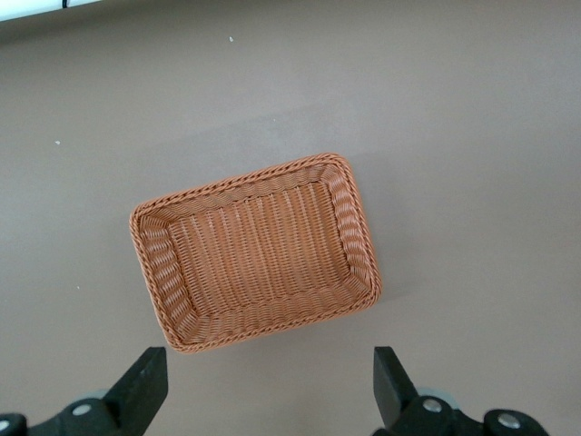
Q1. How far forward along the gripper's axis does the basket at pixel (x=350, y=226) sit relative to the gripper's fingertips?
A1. about 15.1in

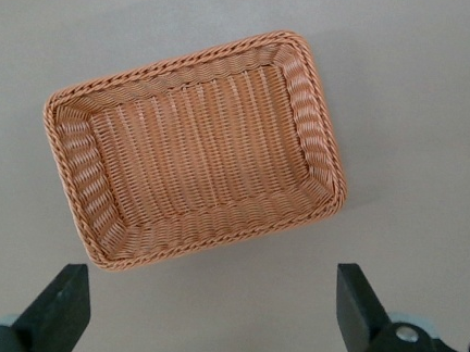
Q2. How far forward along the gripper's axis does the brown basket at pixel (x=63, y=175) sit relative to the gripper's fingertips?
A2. about 14.2in

